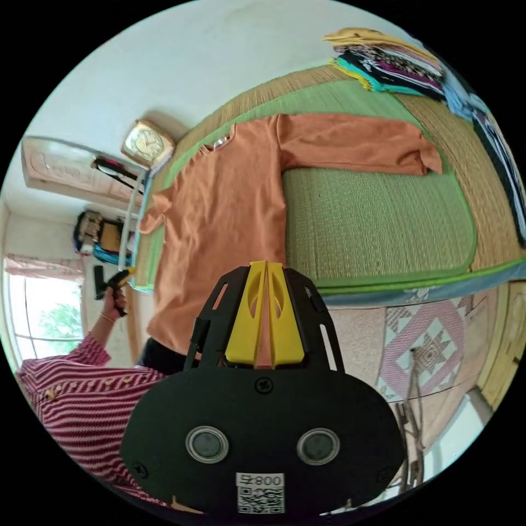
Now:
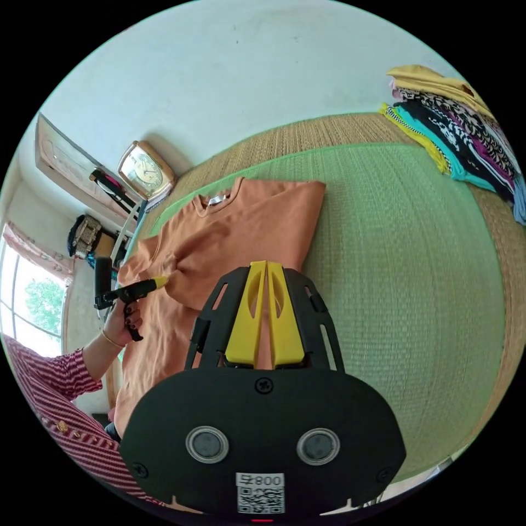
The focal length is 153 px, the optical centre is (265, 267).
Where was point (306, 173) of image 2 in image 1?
[279, 111]
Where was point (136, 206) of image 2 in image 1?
[140, 179]
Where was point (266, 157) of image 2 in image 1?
[250, 107]
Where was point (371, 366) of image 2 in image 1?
[332, 173]
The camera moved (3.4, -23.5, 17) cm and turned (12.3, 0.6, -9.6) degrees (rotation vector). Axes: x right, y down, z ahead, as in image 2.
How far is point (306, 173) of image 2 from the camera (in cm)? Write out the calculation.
In image 1: (279, 111)
Lens distortion: too large to triangulate
Depth by eye ≈ 30.1 cm
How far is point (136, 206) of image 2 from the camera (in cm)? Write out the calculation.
In image 1: (140, 179)
Lens distortion: too large to triangulate
Depth by eye ≈ 81.1 cm
